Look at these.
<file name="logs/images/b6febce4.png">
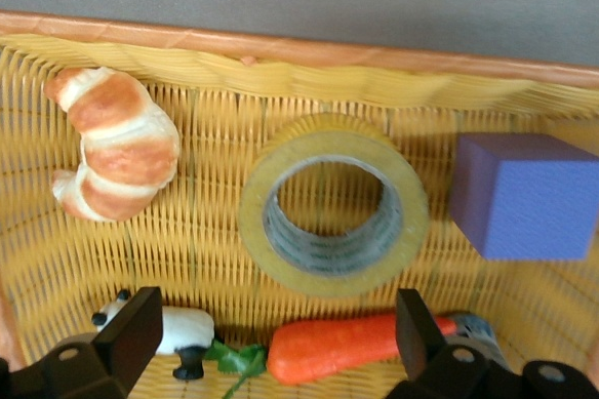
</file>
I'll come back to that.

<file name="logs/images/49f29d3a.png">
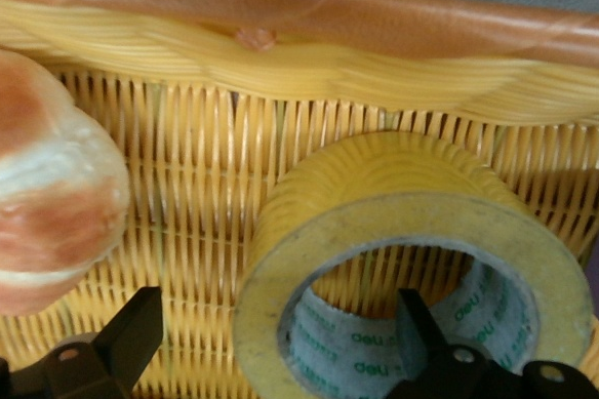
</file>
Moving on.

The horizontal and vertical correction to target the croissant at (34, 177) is 6.7 centimeters to the left and 6.2 centimeters up.
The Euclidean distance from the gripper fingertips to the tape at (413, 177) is 8.6 centimeters.
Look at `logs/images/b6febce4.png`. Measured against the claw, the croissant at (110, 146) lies left.
